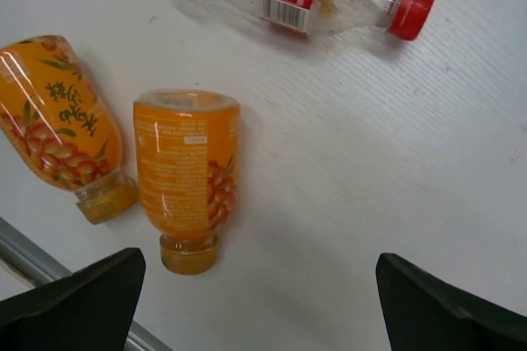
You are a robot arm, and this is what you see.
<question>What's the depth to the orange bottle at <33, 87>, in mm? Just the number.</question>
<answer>227</answer>
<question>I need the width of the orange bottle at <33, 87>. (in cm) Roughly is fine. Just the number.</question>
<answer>6</answer>
